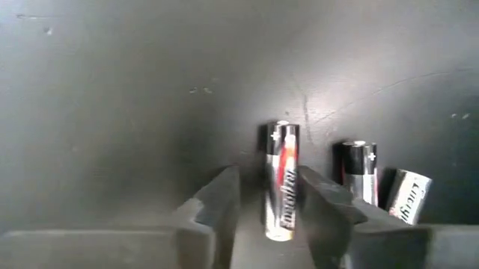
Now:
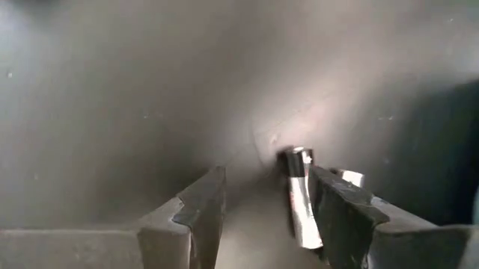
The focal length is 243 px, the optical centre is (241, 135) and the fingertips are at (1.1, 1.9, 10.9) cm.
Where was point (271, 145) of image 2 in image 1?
[326, 135]
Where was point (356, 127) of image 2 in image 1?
[426, 122]
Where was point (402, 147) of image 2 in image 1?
[476, 150]
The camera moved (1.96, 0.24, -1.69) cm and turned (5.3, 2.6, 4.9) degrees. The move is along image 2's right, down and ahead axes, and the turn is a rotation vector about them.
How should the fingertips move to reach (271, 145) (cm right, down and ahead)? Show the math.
Same point in image 1: (326, 135)
Lens distortion: small
With the camera's turn undone = (326, 135) rotated by (-5.3, -2.6, -4.9) degrees = (315, 151)
Shift in x = 315 − 271 = 44 px
Pixels from centre = 315 − 241 = 74 px
Depth = (focal length × move right − pixels from centre × move ahead) ÷ shift = (243 × 1.96 − 74 × (-1.69)) ÷ 44 = (476.28 − (-125.06)) ÷ 44 = 601.34 ÷ 44 = 13.7 cm
Right of the camera = (x − centre x) × depth ÷ focal length = (271 − 241) × 13.7 ÷ 243 = 1.7 cm
Down from the camera = (y − centre y) × depth ÷ focal length = (145 − 135) × 13.7 ÷ 243 = 0.6 cm
Offset = (right, down, depth) − fingertips = (1.7, 0.6, 13.7) − (1.1, 1.9, 10.9) = (0.6, -1.3, 2.8) cm
If I closed now, would that point be between the fingertips? no
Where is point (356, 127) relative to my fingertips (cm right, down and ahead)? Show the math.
Same point in image 1: (426, 122)
Lens distortion: small
With the camera's turn undone = (426, 122) rotated by (-5.3, -2.6, -4.9) degrees = (408, 130)
Shift in x = 408 − 356 = 52 px
Pixels from centre = 408 − 241 = 167 px
Depth = (focal length × move right − pixels from centre × move ahead) ÷ shift = (243 × 1.96 − 167 × (-1.69)) ÷ 52 = (476.28 − (-282.23)) ÷ 52 = 758.51 ÷ 52 = 14.6 cm
Right of the camera = (x − centre x) × depth ÷ focal length = (356 − 241) × 14.6 ÷ 243 = 6.9 cm
Down from the camera = (y − centre y) × depth ÷ focal length = (127 − 135) × 14.6 ÷ 243 = -0.5 cm
Offset = (right, down, depth) − fingertips = (6.9, -0.5, 14.6) − (1.1, 1.9, 10.9) = (5.8, -2.4, 3.7) cm
If I closed now, would that point be between the fingertips? no
